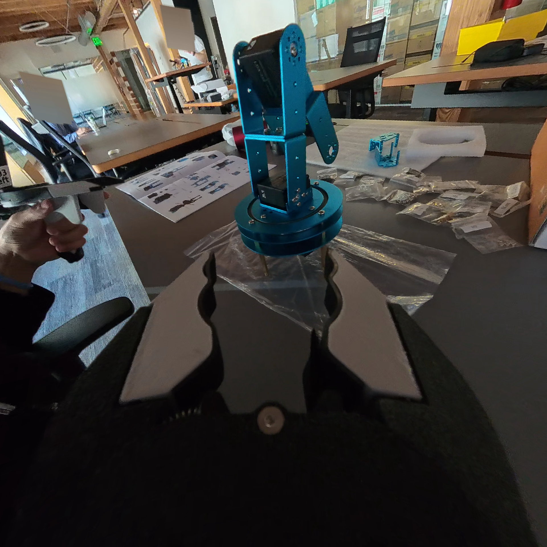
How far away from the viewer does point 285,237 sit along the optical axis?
0.219m

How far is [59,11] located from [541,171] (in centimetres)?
847.3

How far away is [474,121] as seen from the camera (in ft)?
8.117

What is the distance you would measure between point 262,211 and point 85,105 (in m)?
7.194

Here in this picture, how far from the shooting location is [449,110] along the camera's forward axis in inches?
80.37

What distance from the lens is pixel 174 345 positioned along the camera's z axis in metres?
0.074

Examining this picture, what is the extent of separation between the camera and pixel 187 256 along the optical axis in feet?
1.156

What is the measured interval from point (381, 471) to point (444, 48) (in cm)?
296.6

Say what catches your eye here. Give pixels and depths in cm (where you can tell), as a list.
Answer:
- blue metal robot arm kit (284, 165)
- dark table (488, 310): 20.0 cm
- clear plastic bag (370, 263)
- chair (83, 322): 46.1 cm

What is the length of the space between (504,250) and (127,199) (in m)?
0.727

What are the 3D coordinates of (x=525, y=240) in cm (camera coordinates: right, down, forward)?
(27.2, -3.5, 24.7)

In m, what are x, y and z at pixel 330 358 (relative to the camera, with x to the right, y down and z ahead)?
(0.017, 0.026, 0.070)

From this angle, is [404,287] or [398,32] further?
[398,32]

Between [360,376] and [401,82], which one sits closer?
[360,376]

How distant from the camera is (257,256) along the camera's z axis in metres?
0.319

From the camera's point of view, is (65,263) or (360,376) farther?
(65,263)

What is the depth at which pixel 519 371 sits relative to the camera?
16.3cm

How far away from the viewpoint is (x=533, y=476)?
12.7 centimetres
